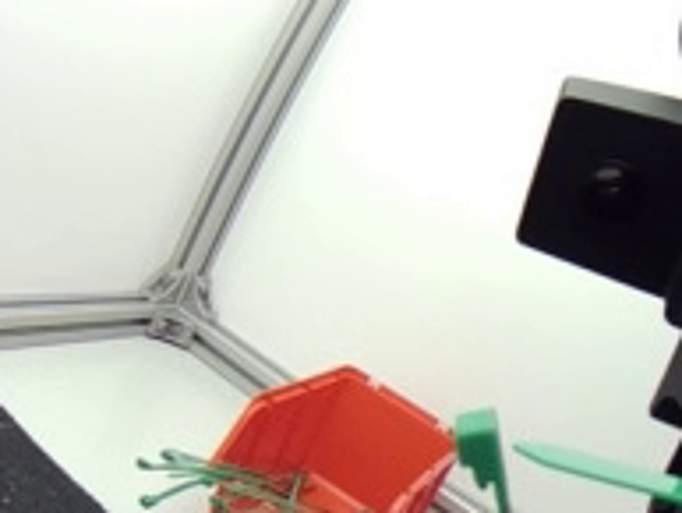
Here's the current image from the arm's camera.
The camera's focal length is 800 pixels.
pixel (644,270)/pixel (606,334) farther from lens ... Pixel (606,334)
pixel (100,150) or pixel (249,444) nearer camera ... Pixel (249,444)
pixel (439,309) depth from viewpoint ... 0.87m
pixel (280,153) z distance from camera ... 0.97m
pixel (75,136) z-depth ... 0.76m
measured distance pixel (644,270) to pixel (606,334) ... 0.63m
